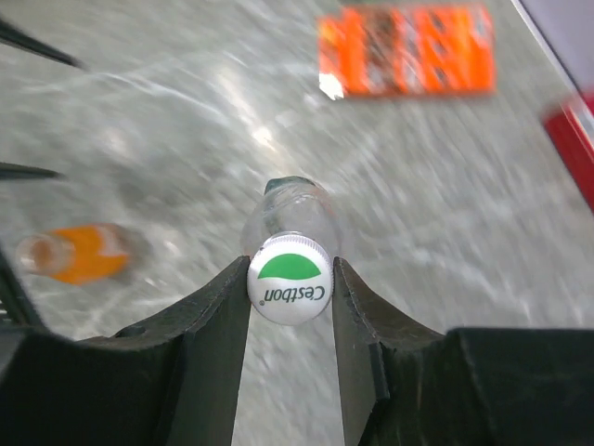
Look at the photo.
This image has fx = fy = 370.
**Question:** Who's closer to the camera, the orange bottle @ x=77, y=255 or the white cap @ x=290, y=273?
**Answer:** It looks like the white cap is nearer.

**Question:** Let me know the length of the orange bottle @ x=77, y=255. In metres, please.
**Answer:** Approximately 0.104 m.

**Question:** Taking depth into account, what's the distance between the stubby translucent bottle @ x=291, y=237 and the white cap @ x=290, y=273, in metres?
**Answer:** Estimated: 0.014 m.

